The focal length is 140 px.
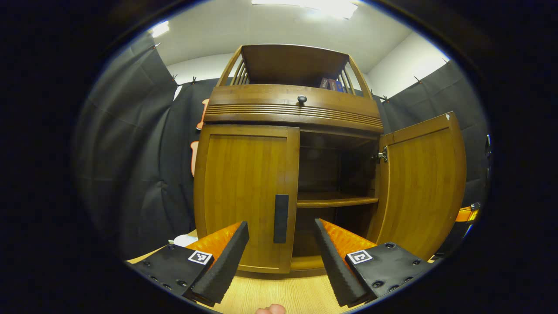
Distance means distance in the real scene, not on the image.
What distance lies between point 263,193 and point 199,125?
0.843 metres

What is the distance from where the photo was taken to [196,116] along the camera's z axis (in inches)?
34.56

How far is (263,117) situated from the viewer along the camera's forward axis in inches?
13.73

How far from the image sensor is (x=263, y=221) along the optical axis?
32.0 centimetres

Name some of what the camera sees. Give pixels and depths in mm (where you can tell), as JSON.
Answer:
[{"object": "matt dark handle", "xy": [281, 218], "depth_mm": 288}, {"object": "hinge", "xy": [382, 155], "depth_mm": 330}, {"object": "cabinet", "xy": [262, 104], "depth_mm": 358}, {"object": "bench", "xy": [279, 290]}]

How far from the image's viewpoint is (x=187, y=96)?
0.904 metres

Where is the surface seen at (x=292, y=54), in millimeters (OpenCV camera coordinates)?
(73, -633, 536)

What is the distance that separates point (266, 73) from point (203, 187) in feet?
2.638

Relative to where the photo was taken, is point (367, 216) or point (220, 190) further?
point (367, 216)

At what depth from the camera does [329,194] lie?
1.678 ft

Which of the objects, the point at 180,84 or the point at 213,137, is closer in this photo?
the point at 213,137

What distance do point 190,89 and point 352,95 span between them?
1.267 meters

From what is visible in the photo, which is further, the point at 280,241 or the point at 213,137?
the point at 213,137

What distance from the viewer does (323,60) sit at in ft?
1.790

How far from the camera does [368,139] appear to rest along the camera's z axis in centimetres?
37.2

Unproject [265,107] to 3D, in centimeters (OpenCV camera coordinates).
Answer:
(-3.6, -16.3, 35.6)

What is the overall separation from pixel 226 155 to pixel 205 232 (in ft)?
0.856

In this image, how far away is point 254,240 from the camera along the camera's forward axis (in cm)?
31.1
